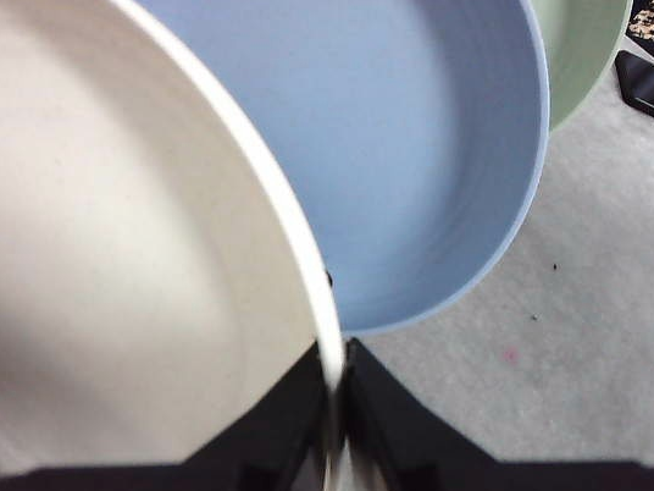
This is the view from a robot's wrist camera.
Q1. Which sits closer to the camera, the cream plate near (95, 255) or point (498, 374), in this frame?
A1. the cream plate near (95, 255)

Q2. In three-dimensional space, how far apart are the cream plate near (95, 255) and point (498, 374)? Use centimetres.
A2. approximately 25.1 cm

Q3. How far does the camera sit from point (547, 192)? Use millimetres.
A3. approximately 428 mm

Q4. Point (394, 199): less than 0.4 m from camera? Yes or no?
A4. yes

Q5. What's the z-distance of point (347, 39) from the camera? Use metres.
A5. approximately 0.227 m

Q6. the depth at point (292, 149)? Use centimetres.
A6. approximately 24.8 cm

